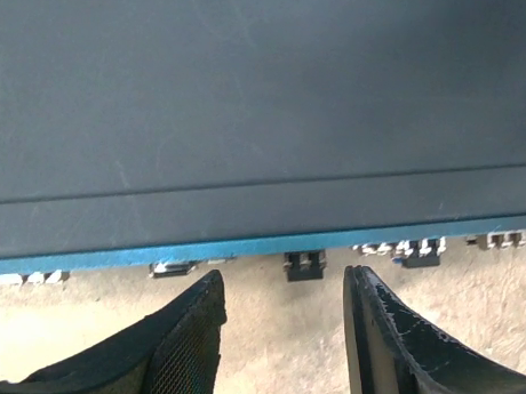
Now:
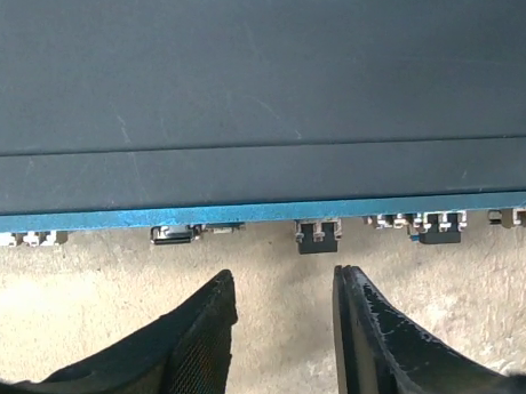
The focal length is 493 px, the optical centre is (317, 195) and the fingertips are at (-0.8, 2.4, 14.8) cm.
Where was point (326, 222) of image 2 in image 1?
[313, 252]
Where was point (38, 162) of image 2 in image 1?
[42, 208]
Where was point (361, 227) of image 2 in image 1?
[346, 253]
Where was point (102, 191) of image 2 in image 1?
[103, 233]
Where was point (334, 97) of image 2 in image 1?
[318, 137]
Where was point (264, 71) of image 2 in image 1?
[253, 115]
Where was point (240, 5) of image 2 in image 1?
[228, 54]
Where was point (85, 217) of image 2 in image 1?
[88, 258]
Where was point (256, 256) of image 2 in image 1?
[249, 280]
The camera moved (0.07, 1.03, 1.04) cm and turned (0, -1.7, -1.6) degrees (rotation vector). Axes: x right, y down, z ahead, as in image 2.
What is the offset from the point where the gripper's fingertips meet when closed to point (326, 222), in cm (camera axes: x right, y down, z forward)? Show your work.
Match in image 1: (313, 252)
Lens distortion: small
With the camera's turn undone = (313, 252) rotated by (0, 1.7, 1.6) degrees = (326, 252)
Shift in y = 252 - 222 = 30 px
Pixels from centre = 252 - 195 = 57 px
Depth = (focal length * move down - pixels from centre * move ahead) / shift = (493 * 1.03 - 57 * 1.04) / 30 = (507.79 - 59.28) / 30 = 448.51 / 30 = 15.0 cm
Right of the camera = (x - centre x) * depth / focal length = (326 - 317) * 15.0 / 493 = 0.3 cm
Down from the camera = (y - centre y) * depth / focal length = (222 - 195) * 15.0 / 493 = 0.8 cm
Offset = (right, down, depth) - fingertips = (0.3, 0.8, 15.0) - (-0.8, 2.4, 14.8) = (1.1, -1.6, 0.2) cm
Would closing now pinch that exact spot? maybe
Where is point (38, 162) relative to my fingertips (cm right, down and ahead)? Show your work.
Match in image 1: (42, 208)
Lens distortion: small
With the camera's turn undone = (42, 208) rotated by (0, 1.7, 1.6) degrees = (61, 200)
Shift in y = 200 - 162 = 38 px
Pixels from centre = 200 - 195 = 5 px
Depth = (focal length * move down - pixels from centre * move ahead) / shift = (493 * 1.03 - 5 * 1.04) / 38 = (507.79 - 5.2) / 38 = 502.59 / 38 = 13.2 cm
Right of the camera = (x - centre x) * depth / focal length = (38 - 317) * 13.2 / 493 = -7.5 cm
Down from the camera = (y - centre y) * depth / focal length = (162 - 195) * 13.2 / 493 = -0.9 cm
Offset = (right, down, depth) - fingertips = (-7.5, -0.9, 13.2) - (-0.8, 2.4, 14.8) = (-6.7, -3.3, -1.6) cm
Would closing now pinch that exact spot? no
